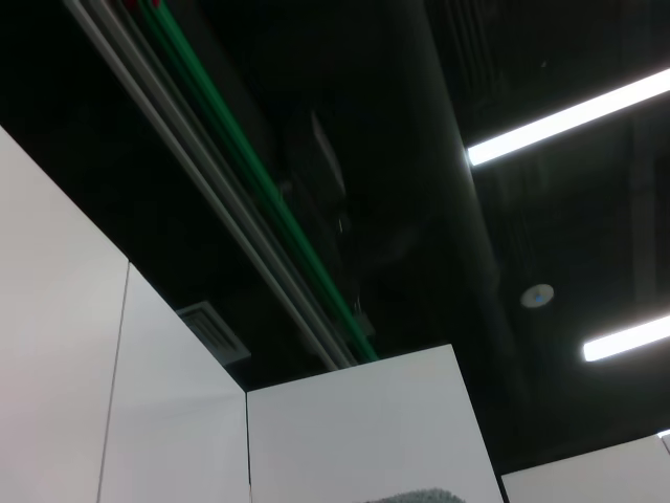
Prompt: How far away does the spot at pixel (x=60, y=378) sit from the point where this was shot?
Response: It's about 0.7 metres away.

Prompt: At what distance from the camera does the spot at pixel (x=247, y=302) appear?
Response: It's 2.9 metres away.

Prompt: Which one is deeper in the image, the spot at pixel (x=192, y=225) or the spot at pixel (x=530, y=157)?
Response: My answer is the spot at pixel (x=530, y=157).

